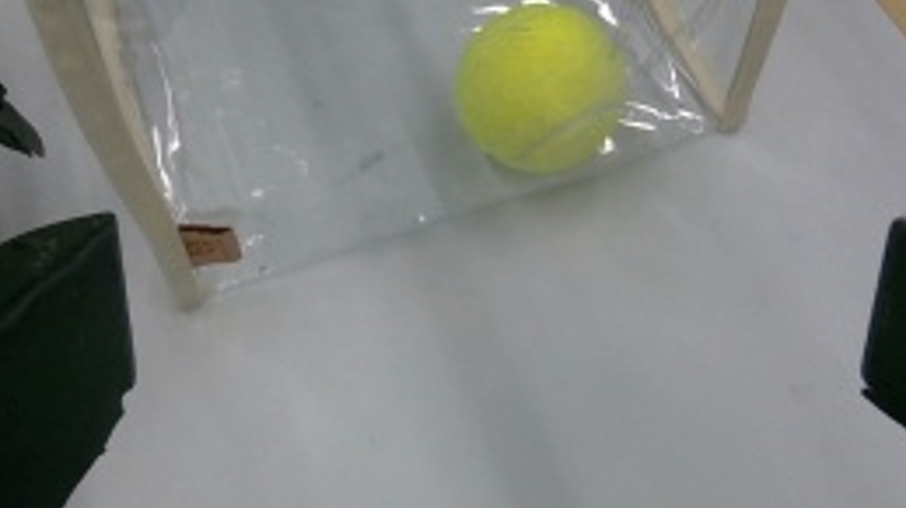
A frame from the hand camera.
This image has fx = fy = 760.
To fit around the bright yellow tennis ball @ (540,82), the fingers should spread six centimetres.
